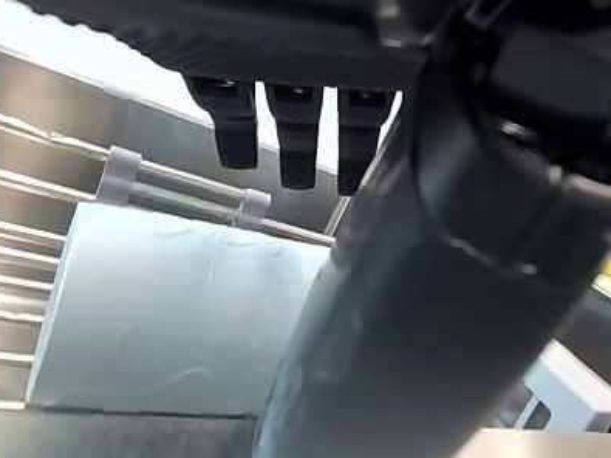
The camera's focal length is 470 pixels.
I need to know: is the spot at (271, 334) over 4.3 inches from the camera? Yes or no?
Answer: Yes.
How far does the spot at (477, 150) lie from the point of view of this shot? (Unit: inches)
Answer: Estimated at 2.0 inches.
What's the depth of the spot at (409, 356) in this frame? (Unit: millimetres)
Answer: 66 millimetres or so.
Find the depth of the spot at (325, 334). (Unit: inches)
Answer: I'd say 2.9 inches.
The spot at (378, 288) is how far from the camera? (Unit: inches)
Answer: Maybe 2.5 inches.
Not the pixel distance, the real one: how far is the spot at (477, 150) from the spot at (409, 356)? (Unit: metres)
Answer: Best guess: 0.031 metres.
